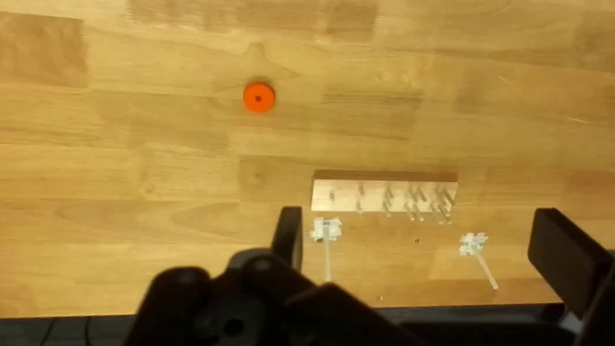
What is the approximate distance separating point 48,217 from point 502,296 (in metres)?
0.751

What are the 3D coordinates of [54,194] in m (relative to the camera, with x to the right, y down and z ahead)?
(-0.324, 0.027, 0.575)

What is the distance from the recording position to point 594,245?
12.2 cm

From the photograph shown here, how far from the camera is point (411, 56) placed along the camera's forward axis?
52.5cm

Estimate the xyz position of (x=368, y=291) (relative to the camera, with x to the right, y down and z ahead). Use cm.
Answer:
(10.5, 20.5, 73.4)

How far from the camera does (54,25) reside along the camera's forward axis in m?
0.471

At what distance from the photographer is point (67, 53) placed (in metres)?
0.487

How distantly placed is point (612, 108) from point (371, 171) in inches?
14.25

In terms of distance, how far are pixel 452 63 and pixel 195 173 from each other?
36.3 centimetres

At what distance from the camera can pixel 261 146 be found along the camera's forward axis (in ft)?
1.865

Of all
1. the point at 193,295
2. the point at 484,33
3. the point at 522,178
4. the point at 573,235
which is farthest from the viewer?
the point at 522,178

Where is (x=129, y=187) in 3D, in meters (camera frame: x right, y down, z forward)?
(-0.233, 0.019, 0.581)

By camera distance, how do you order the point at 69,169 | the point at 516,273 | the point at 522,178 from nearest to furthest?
the point at 69,169 < the point at 522,178 < the point at 516,273

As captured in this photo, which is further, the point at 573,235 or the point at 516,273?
the point at 516,273

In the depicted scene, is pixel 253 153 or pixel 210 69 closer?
pixel 210 69

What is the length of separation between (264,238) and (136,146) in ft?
0.726

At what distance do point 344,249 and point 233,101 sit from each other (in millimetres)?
296

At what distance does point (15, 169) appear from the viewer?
55.3 cm

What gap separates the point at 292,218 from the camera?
14.3 centimetres

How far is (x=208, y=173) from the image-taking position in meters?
0.582

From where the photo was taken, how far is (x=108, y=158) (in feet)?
1.827

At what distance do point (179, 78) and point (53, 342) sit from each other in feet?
6.087

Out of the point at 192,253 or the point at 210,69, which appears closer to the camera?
the point at 210,69
